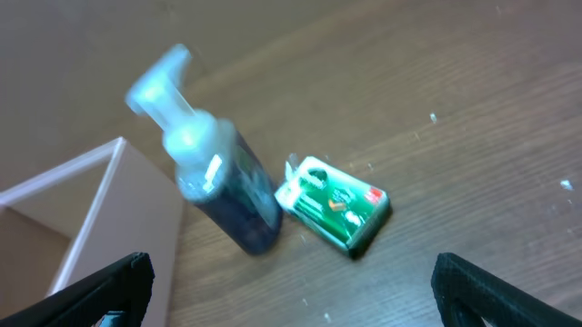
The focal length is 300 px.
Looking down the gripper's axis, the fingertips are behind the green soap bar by 12.9 centimetres.
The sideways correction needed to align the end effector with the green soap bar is 3.9 centimetres right.
